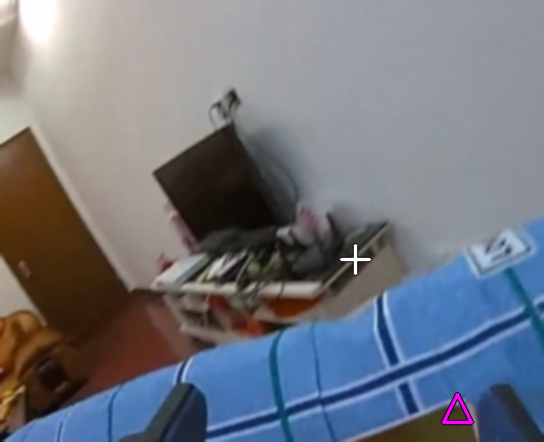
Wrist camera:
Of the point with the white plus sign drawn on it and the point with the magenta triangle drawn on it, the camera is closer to the point with the magenta triangle drawn on it.
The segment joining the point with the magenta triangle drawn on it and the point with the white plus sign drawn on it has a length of 1.32 m.
